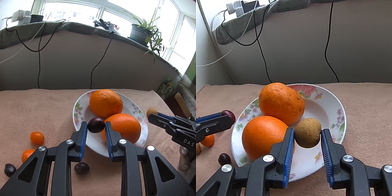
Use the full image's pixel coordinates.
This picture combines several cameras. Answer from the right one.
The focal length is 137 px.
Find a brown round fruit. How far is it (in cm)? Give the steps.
Position in the image: (308, 132)
Opposite edges: (305, 148), (309, 117)
Size in the image = sqrt((309 - 305)^2 + (148 - 117)^2) = 31 px
Physical size: about 2.7 cm
Depth = focal length * physical size / size in the image = 137 * 2.7 / 31 = 11.9 cm
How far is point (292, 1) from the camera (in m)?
0.309
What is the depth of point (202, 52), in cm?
43.9
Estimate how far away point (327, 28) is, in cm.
33.6
